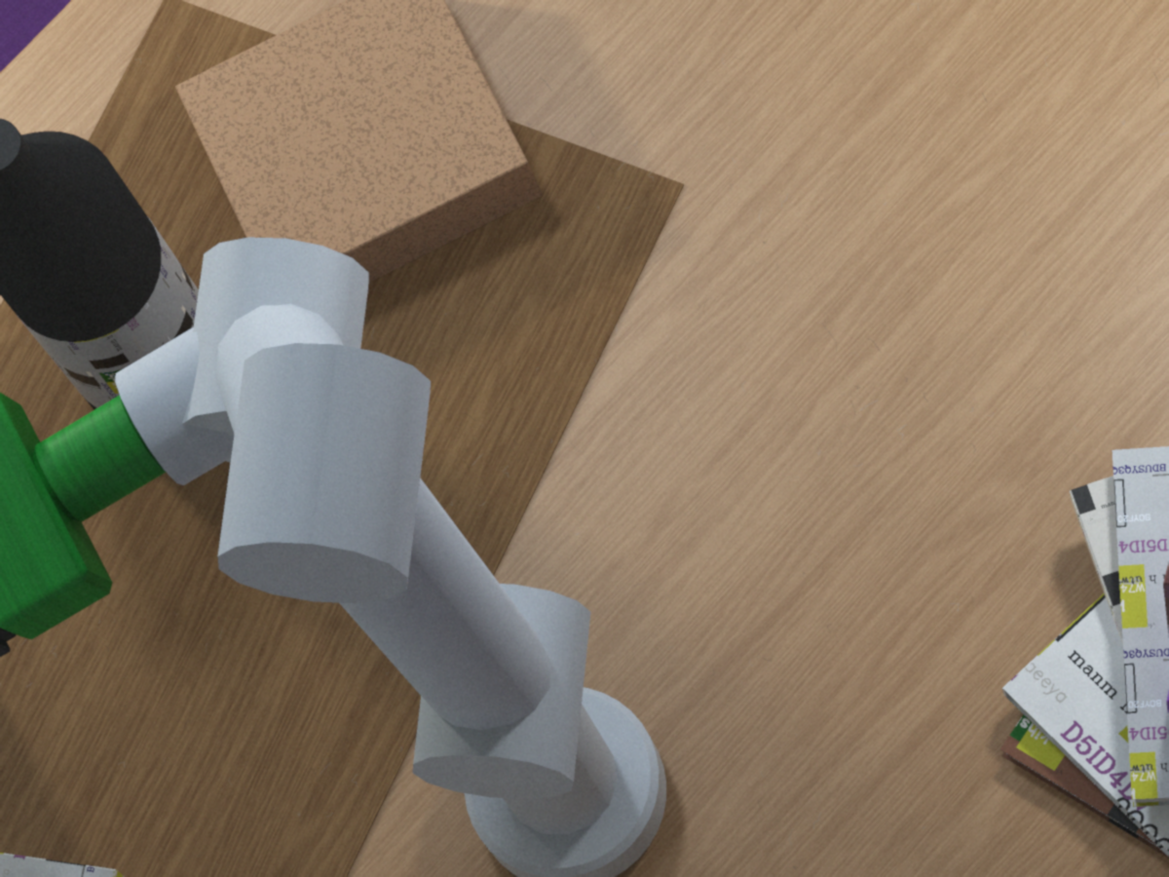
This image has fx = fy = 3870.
camera to the box at <361, 133> longer than camera to the surface at <11, 569>? (yes/no)
yes
Less than 0.9 m between the lens and the surface at <217, 119>? (yes/no)
no
how far away is the surface at <11, 569> from the surface at <217, 119>
Answer in metres.
0.47
